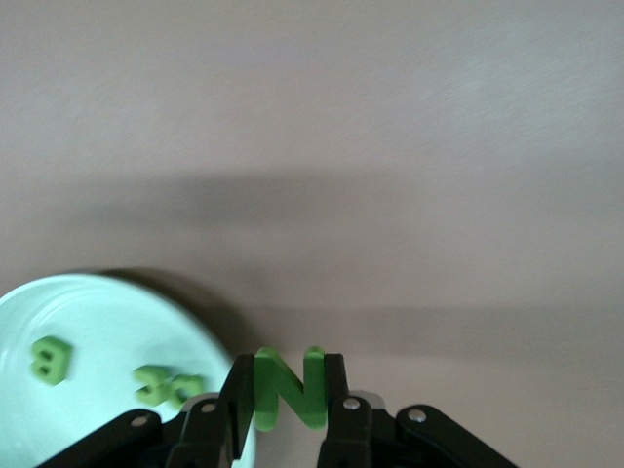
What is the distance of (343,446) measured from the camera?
9.0 cm

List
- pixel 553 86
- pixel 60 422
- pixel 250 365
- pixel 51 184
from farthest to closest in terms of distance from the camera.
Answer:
pixel 60 422 → pixel 51 184 → pixel 553 86 → pixel 250 365

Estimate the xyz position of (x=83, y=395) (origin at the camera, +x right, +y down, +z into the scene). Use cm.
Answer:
(-16.3, 11.3, 26.5)

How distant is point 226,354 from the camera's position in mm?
246

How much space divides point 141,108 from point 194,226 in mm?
75

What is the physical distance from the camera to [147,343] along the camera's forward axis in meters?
0.247

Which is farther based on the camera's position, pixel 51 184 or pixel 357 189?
pixel 51 184

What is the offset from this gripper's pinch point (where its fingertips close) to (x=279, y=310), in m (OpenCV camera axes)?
(-0.011, -0.013, 0.070)

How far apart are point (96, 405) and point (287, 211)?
0.652 ft

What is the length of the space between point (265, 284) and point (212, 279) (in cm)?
3.5

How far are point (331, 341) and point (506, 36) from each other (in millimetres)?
190

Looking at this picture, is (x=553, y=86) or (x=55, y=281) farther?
(x=55, y=281)

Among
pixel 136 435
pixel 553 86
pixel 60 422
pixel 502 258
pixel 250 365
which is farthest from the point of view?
pixel 60 422

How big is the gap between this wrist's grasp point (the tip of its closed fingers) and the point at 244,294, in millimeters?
81

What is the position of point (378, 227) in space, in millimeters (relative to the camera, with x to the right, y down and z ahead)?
(37, -4, 213)

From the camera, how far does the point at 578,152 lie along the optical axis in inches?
7.44

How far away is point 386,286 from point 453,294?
38 millimetres

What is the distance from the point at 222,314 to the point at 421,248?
12.9 cm

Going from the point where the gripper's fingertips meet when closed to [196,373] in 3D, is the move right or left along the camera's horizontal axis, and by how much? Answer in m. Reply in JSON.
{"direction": "left", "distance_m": 0.066}

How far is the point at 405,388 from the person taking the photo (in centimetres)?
23.3

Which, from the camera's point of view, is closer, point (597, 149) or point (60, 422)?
point (597, 149)

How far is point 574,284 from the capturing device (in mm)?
204

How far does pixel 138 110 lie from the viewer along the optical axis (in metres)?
0.219

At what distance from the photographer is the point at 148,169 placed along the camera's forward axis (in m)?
0.226

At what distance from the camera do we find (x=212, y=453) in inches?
3.47

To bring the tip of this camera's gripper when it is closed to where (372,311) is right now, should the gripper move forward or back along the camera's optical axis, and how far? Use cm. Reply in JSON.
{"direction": "forward", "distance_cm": 6.1}

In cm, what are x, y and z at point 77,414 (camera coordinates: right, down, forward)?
(-17.0, 12.9, 26.9)
